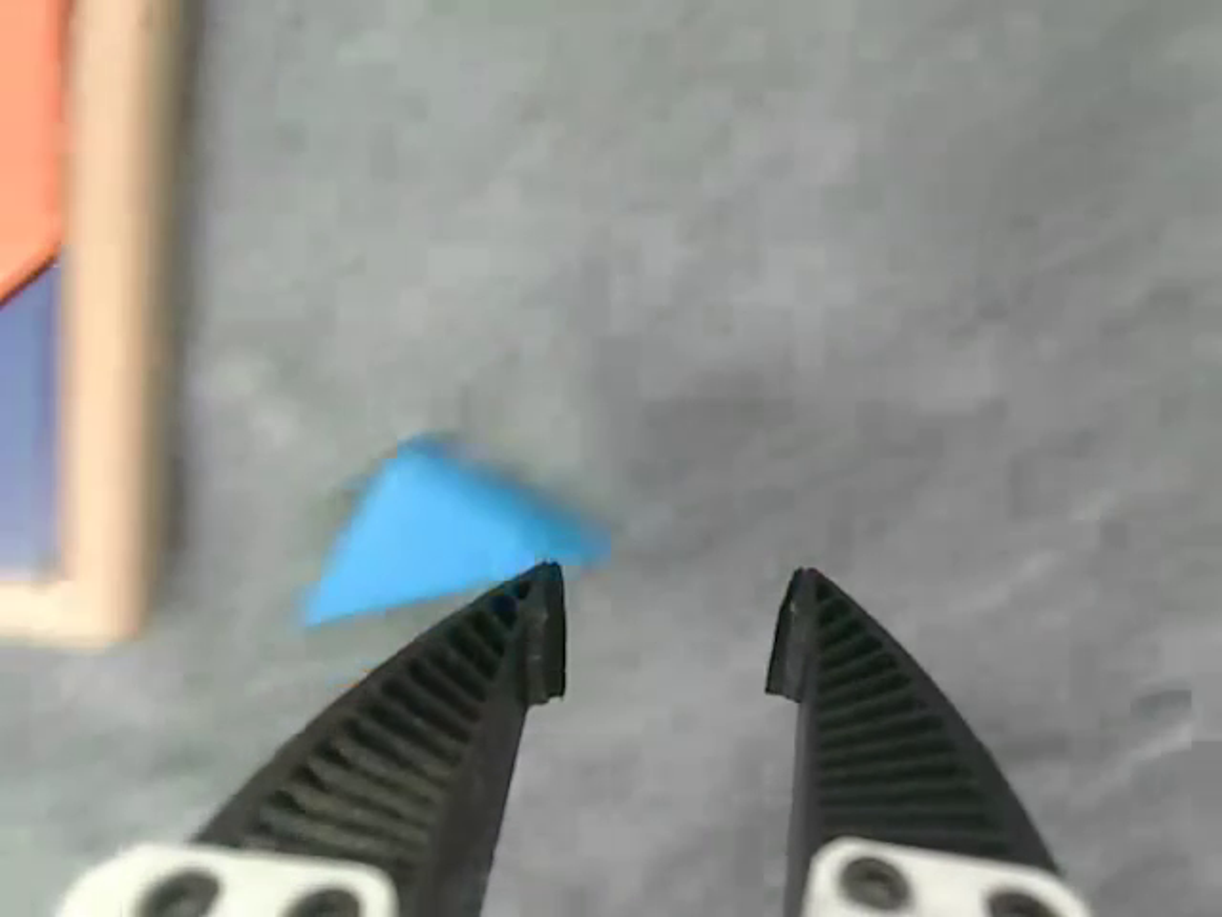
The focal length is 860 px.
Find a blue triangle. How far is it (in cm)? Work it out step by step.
Location: (440, 535)
Opposite edges: (424, 436), (459, 593)
Span in the image = sqrt((459 - 424)^2 + (593 - 436)^2) = 161 px
Physical span: about 2.6 cm
Depth = focal length * physical span / span in the image = 860 * 2.6 / 161 = 13.9 cm
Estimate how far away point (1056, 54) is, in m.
0.13
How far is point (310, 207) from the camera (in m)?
0.14
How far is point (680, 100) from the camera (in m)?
0.13
